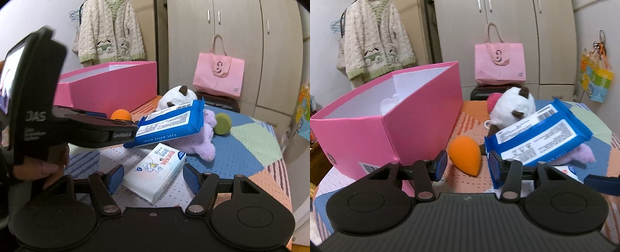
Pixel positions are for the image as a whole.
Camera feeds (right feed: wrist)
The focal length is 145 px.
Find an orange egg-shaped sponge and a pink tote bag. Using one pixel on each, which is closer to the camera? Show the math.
Orange egg-shaped sponge: pixel (465, 153), depth ≈ 16.9 cm
Pink tote bag: pixel (499, 63), depth ≈ 82.5 cm
Depths: 16.9 < 82.5
Answer: orange egg-shaped sponge
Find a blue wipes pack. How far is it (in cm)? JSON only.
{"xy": [538, 138], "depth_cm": 15.5}
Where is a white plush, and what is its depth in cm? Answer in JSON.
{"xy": [511, 108], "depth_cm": 21.4}
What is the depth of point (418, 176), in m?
0.081
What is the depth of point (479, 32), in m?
0.845
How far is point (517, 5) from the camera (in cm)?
70.9
